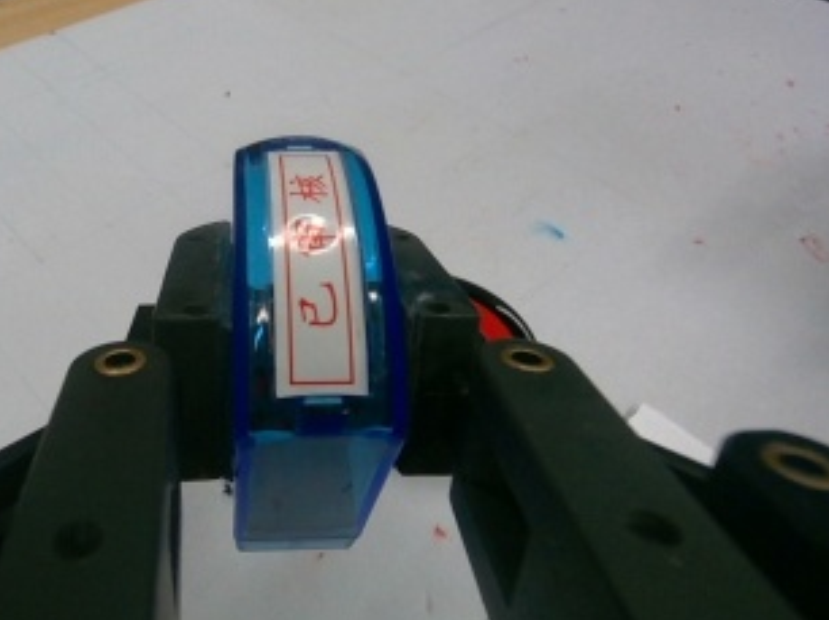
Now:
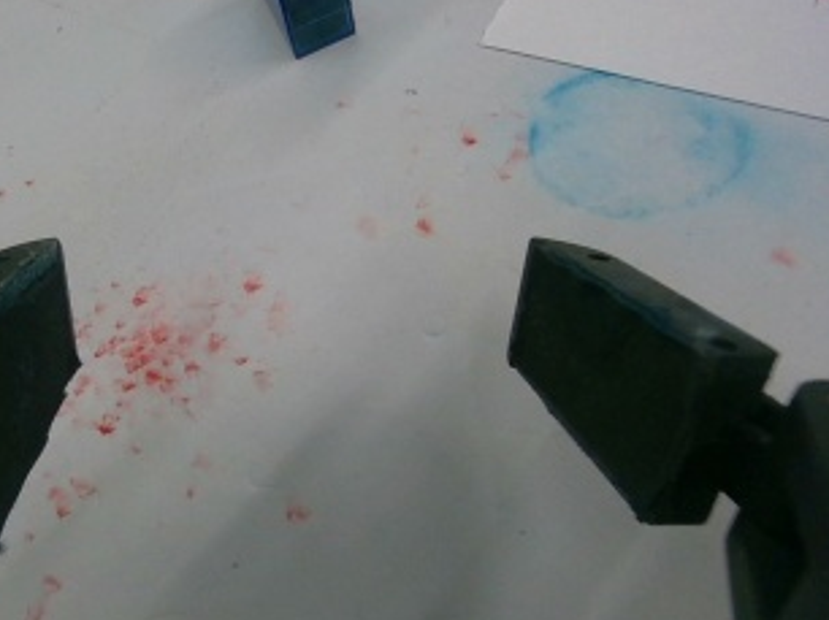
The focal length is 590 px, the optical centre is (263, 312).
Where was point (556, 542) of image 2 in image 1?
out of view
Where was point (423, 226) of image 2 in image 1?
out of view
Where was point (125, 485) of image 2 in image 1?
out of view
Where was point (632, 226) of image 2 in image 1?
out of view
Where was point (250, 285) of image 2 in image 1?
out of view
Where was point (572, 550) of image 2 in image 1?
out of view
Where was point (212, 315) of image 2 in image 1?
out of view
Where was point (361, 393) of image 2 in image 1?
out of view
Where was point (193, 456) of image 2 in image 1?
out of view
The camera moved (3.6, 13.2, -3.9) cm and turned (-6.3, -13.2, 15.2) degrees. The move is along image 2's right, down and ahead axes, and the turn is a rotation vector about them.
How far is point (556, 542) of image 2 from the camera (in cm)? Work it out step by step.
Same point in image 1: out of view, so can't triangulate
Estimated depth ≈ 10.4 cm
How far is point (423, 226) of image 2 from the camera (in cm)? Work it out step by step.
Same point in image 1: out of view, so can't triangulate
Estimated depth ≈ 14.6 cm
